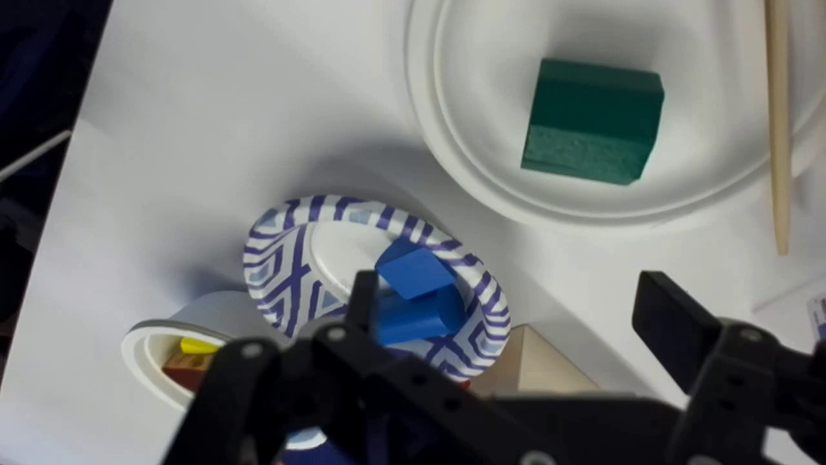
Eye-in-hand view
The green block at (x=590, y=123) is at a depth of 0.162 meters.
The white plate at (x=474, y=110) is at a depth of 0.196 meters.
The span of the green block at (x=590, y=123) from edge to edge is 0.042 meters.
